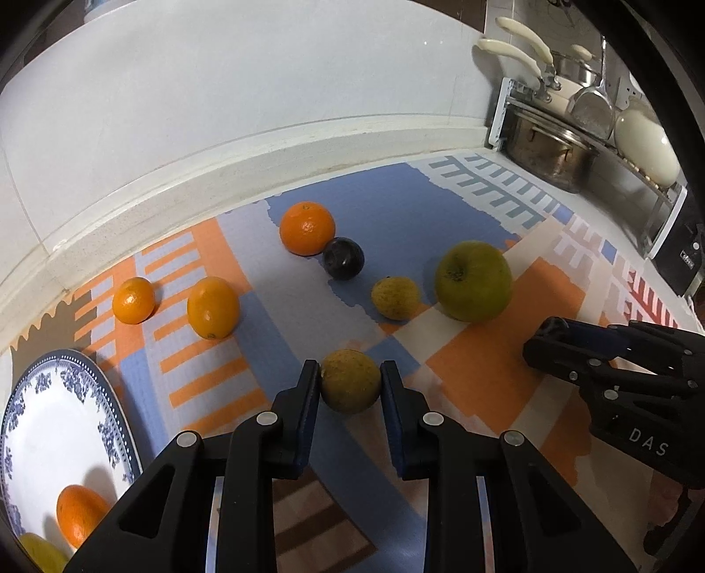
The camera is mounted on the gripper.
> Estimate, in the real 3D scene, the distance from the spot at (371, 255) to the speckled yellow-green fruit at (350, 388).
Looks like 11.8 cm.
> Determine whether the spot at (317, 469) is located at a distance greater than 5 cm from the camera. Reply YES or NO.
YES.
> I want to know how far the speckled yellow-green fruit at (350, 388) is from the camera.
Approximately 9.9 cm.
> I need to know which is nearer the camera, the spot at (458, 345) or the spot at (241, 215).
Pretty sure it's the spot at (458, 345).
